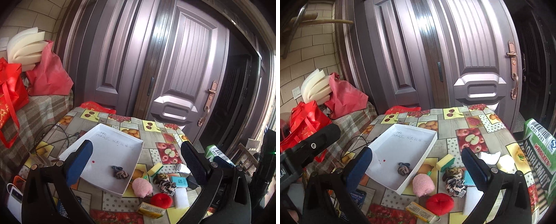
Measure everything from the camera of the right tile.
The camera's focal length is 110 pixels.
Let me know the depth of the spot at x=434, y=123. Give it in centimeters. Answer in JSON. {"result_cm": 58.8}
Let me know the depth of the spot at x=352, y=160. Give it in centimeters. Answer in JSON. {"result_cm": 7.8}
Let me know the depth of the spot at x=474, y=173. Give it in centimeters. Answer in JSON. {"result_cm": 7.4}
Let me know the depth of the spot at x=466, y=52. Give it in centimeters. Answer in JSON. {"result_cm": 66.4}
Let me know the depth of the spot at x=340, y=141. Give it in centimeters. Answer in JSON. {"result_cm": 54.4}
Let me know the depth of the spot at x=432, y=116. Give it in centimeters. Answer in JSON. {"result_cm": 65.1}
